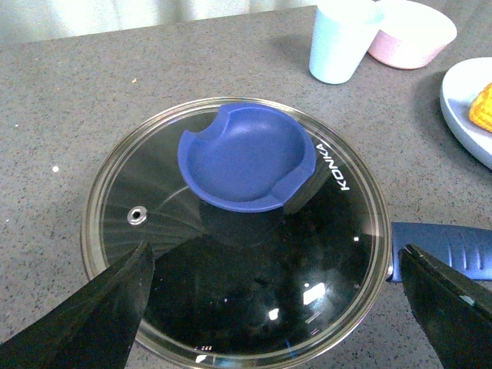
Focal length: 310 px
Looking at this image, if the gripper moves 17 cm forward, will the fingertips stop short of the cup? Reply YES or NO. YES.
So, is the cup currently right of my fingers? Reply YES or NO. YES.
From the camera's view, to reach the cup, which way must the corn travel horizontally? Left.
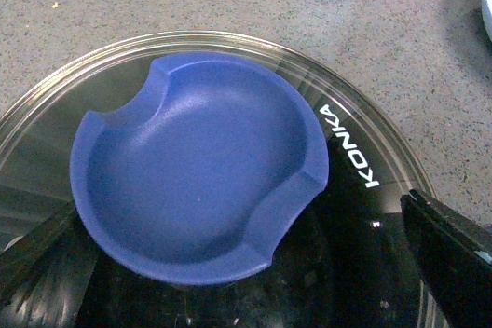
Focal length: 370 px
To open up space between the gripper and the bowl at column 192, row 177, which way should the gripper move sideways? Right.
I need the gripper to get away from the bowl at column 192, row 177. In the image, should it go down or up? Down.
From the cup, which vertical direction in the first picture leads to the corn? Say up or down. Down.
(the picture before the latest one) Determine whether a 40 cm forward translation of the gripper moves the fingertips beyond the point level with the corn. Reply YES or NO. YES.
